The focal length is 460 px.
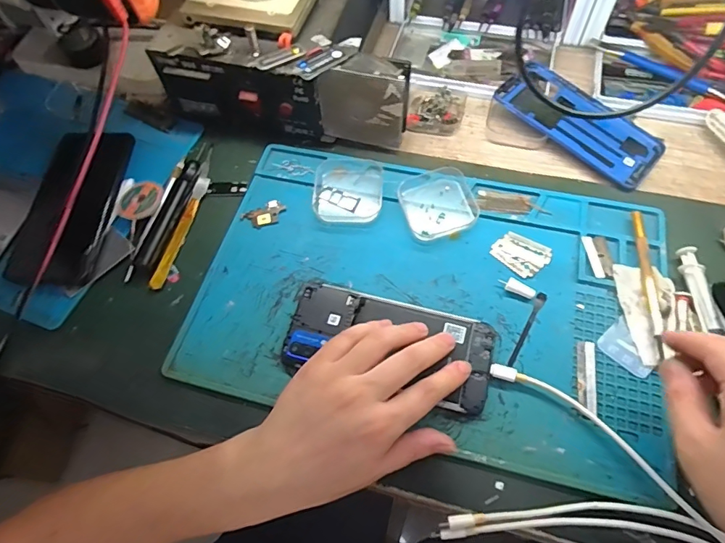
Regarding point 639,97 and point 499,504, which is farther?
point 639,97

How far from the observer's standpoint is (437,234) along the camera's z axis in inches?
16.16

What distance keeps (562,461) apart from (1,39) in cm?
79.4

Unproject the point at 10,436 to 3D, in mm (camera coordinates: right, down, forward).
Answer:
(-773, 364, 1007)

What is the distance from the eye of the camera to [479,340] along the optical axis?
355 mm

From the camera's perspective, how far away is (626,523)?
0.293 metres

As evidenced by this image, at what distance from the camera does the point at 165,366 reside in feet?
1.198

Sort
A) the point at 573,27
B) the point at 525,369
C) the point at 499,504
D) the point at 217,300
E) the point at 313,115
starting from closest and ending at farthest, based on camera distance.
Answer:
the point at 499,504
the point at 525,369
the point at 217,300
the point at 313,115
the point at 573,27

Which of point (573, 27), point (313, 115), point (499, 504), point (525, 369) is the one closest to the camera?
point (499, 504)

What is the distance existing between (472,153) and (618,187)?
139 mm

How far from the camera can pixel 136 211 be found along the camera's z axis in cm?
42.6

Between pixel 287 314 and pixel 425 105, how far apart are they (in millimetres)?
259

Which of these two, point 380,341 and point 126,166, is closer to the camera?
point 380,341

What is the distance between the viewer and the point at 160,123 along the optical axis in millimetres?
482

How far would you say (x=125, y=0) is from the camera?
13.22 inches

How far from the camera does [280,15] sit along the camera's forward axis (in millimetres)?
406

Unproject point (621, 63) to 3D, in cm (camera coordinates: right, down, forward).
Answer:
(28.3, -22.8, 50.1)

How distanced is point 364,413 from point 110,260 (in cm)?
27.7

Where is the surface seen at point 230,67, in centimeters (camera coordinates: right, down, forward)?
(-11.8, -18.4, 41.2)

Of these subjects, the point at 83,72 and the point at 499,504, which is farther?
the point at 83,72

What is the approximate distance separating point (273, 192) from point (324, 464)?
25.9 cm

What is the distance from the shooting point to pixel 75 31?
464 millimetres

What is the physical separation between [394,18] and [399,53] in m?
0.049
